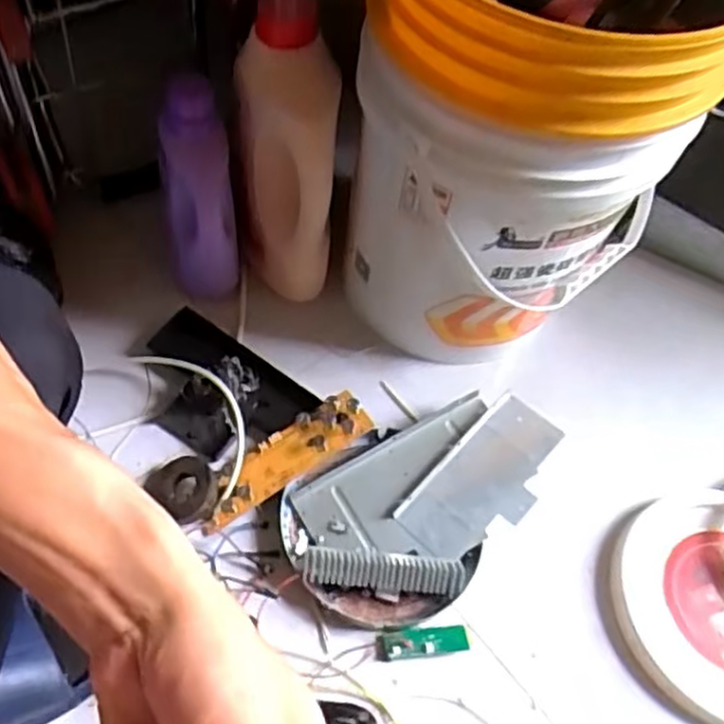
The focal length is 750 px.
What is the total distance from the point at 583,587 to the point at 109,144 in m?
0.746

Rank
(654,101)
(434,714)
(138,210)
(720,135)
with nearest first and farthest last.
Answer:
1. (654,101)
2. (434,714)
3. (138,210)
4. (720,135)

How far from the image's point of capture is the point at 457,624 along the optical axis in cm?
75.5

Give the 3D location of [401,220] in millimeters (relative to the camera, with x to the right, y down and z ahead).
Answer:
(36, -141, 747)

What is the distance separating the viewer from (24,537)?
0.954ft

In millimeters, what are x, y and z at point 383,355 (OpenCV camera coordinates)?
(22, -9, 906)

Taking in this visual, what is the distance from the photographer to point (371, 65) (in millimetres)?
681

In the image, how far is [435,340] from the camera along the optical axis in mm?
900

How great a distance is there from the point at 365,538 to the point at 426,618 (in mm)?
93

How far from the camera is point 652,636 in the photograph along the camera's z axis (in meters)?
0.776

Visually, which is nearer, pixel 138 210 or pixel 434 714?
pixel 434 714

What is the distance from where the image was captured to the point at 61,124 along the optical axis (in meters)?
0.878

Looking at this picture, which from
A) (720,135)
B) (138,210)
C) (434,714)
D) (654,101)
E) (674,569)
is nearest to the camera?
(654,101)

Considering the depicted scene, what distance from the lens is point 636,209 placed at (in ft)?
2.562

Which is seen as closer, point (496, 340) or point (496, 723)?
point (496, 723)

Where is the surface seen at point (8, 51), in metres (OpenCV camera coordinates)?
(-0.379, -0.333, 0.745)

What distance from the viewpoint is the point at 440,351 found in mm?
900

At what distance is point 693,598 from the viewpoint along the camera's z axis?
0.801m

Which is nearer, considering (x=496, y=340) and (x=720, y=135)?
(x=496, y=340)

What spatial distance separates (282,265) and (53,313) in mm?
485

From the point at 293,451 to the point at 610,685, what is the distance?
36.7cm

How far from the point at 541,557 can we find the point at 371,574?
0.565 ft

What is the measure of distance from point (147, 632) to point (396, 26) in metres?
0.500
